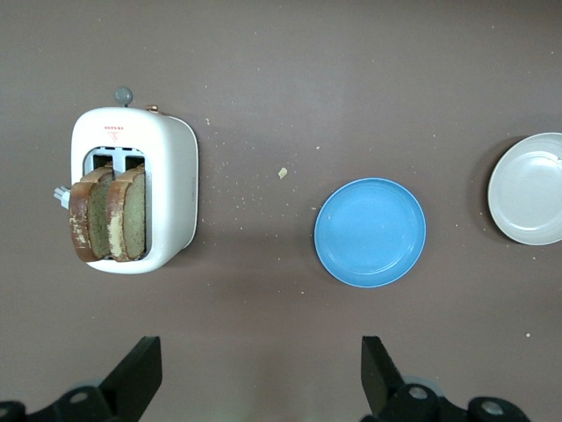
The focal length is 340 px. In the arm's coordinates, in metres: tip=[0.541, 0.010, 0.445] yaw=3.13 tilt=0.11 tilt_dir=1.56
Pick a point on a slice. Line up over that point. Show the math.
Slice: at (126, 195)
Where the gripper would land: (277, 200)
Error right in the picture ~ -0.167 m
Error up in the picture ~ 0.043 m
Picture right, in the arm's axes = (cos(yaw), sin(yaw)) = (cos(3.13), sin(3.13)) = (-1.000, 0.012)
Picture up, in the arm's axes = (-sin(yaw), cos(yaw)) = (-0.012, -1.000)
Move = error right * picture right + error up * picture up = -0.167 * (-1.000, 0.012) + 0.043 * (-0.012, -1.000) = (0.166, -0.045) m
Target = tip + move = (0.541, 0.010) + (0.166, -0.045) = (0.707, -0.035) m
Distance to move = sqrt(0.166**2 + (-0.045)**2) = 0.172 m
Lined up before moving (within 0.02 m)? 0.172 >= 0.02, so no
